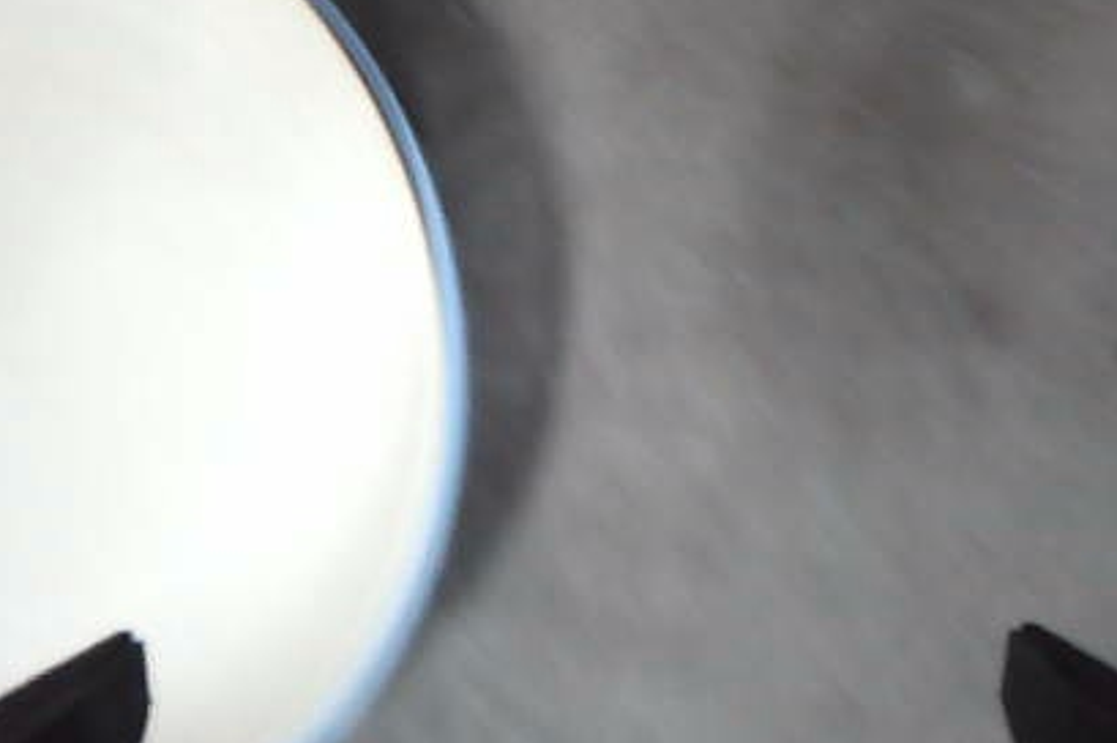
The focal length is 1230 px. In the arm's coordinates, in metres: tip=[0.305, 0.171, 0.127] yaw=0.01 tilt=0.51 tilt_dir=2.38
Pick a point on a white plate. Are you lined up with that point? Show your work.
White plate: at (39, 326)
Going straight down, the gripper lands at: (787, 530)
Error right in the image ≈ -0.149 m
Error up in the image ≈ 0.033 m
Image right, in the arm's axes = (cos(yaw), sin(yaw)) = (cos(0.01), sin(0.01)) = (1.000, 0.010)
Image up, in the arm's axes = (-sin(yaw), cos(yaw)) = (-0.010, 1.000)
Move = error right × image right + error up × image up = -0.149 × (1.000, 0.010) + 0.033 × (-0.010, 1.000) = (-0.149, 0.032) m
New position = tip + move = (0.305, 0.171) + (-0.149, 0.032) = (0.156, 0.203) m
Distance to move = √((-0.149)² + 0.032²) = 0.152 m
Lined up (within 0.02 m)? 0.152 ≥ 0.02, so no
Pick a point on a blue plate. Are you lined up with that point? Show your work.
Blue plate: at (449, 381)
Going straight down, the gripper lands at: (787, 530)
Error right in the image ≈ -0.058 m
Error up in the image ≈ 0.026 m
Image right, in the arm's axes = (cos(yaw), sin(yaw)) = (cos(0.01), sin(0.01)) = (1.000, 0.010)
Image up, in the arm's axes = (-sin(yaw), cos(yaw)) = (-0.010, 1.000)
Move = error right × image right + error up × image up = -0.058 × (1.000, 0.010) + 0.026 × (-0.010, 1.000) = (-0.058, 0.025) m
New position = tip + move = (0.305, 0.171) + (-0.058, 0.025) = (0.247, 0.196) m
Distance to move = √((-0.058)² + 0.025²) = 0.063 m
Lined up (within 0.02 m)? 0.063 ≥ 0.02, so no
